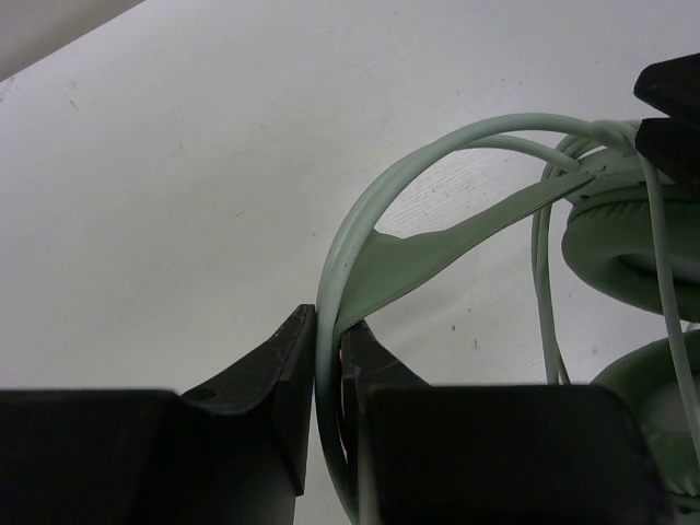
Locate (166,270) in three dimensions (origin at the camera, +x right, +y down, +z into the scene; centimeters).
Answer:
(-19.7, 0.2, 45.2)

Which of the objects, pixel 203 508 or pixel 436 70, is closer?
pixel 203 508

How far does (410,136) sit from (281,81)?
6.03 inches

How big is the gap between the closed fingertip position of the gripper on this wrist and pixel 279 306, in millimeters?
305

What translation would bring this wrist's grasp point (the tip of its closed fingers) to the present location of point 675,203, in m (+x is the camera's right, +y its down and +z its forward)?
(0.125, -0.040, 0.007)

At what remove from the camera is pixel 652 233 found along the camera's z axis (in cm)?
16.0

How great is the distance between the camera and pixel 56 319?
45.1 centimetres

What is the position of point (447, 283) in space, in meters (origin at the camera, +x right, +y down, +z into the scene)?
(0.098, 0.016, 0.442)

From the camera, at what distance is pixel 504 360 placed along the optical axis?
434 millimetres

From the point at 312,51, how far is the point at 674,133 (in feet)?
1.323

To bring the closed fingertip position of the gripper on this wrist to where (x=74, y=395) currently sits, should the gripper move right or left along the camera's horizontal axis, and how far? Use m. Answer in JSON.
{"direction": "left", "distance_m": 0.016}

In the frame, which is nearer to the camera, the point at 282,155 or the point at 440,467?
the point at 440,467

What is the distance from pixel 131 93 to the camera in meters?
0.468

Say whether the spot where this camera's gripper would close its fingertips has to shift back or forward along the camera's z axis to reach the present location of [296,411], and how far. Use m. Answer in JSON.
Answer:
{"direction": "back", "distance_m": 0.052}

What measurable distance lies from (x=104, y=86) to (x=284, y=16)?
215mm

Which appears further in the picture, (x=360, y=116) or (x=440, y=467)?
(x=360, y=116)

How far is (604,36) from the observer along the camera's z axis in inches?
18.01

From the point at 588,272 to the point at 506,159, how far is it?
28.2cm

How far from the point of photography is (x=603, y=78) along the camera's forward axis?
0.454 metres

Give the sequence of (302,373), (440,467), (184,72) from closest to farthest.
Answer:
(440,467), (302,373), (184,72)

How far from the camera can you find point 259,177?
1.498ft

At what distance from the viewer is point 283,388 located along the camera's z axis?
3.14 inches

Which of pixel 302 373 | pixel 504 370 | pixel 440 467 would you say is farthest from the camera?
pixel 504 370

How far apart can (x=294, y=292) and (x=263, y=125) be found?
184 millimetres

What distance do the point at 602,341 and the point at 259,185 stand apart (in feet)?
1.278

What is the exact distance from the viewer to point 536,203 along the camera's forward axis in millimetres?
153

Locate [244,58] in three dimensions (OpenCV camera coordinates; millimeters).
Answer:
(-119, -232, 468)
